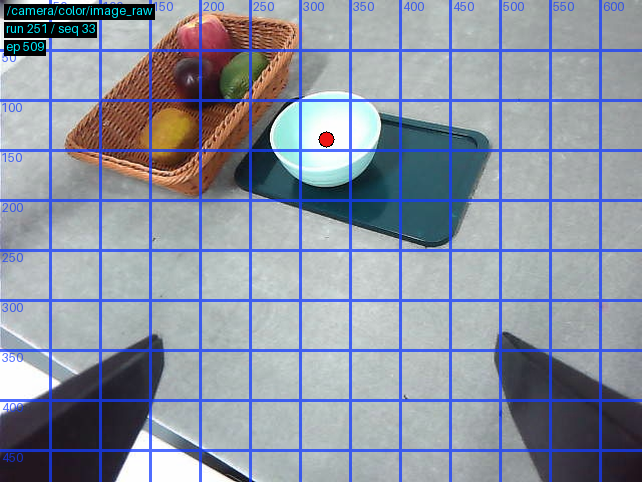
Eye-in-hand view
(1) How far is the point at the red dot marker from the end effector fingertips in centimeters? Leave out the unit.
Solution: 43.0
